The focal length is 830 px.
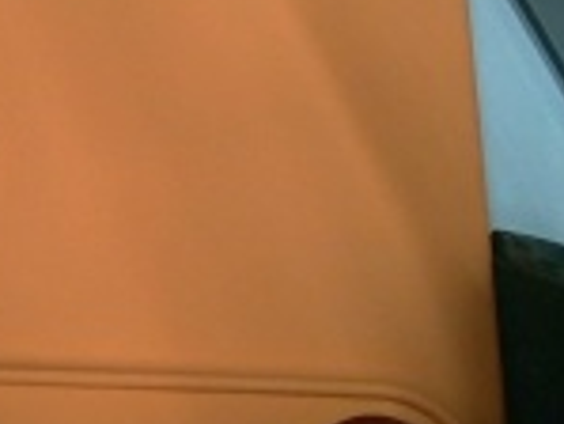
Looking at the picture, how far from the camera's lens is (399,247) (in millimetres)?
88

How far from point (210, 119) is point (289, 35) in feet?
0.044

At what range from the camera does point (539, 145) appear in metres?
0.121

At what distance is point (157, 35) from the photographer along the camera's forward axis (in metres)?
0.088

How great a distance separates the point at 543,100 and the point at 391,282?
4.9 centimetres

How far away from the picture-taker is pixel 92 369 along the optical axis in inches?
3.03

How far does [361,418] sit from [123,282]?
27mm

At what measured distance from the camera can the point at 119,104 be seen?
8.5 centimetres

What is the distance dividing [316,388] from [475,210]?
25 millimetres

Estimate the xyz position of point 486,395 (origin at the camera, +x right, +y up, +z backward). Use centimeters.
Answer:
(1.9, -1.8, -8.6)

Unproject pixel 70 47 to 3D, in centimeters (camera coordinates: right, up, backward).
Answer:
(-2.3, 1.8, -8.6)

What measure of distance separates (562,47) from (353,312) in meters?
0.059

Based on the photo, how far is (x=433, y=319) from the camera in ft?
0.285

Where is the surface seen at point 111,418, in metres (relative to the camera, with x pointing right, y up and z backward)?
(-0.016, -0.019, -0.076)

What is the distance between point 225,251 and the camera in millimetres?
83

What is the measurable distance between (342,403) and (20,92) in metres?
0.045

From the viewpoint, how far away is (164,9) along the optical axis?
0.090 m

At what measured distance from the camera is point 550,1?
0.413ft
